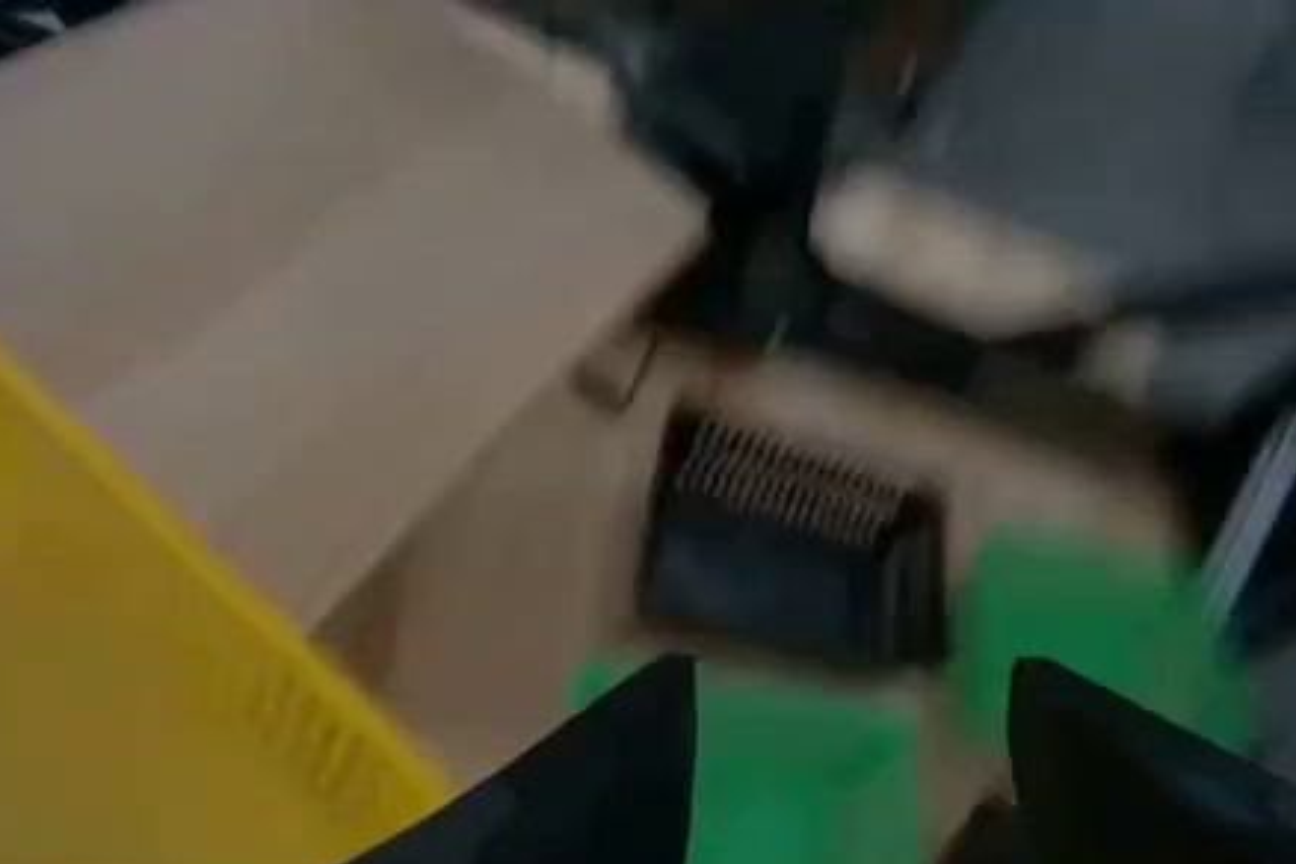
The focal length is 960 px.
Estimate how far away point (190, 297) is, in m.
0.283
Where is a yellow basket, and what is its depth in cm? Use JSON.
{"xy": [87, 608], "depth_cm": 22.8}
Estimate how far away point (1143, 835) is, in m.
0.077
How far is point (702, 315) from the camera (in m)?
0.540
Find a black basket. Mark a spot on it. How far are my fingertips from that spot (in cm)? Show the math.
Where the fingertips would meet: at (871, 710), depth ≈ 11.0 cm
Black basket: at (791, 563), depth ≈ 50.1 cm
Forward = object depth - fingertip depth = 50.1 - 11.0 = 39.1 cm
Right of the fingertips ≈ -0.6 cm
Down from the fingertips ≈ -0.8 cm
Distance = sqrt(forward^2 + right^2 + down^2) = sqrt(39.1^2 + (-0.6)^2 + (-0.8)^2) = 39.1 cm
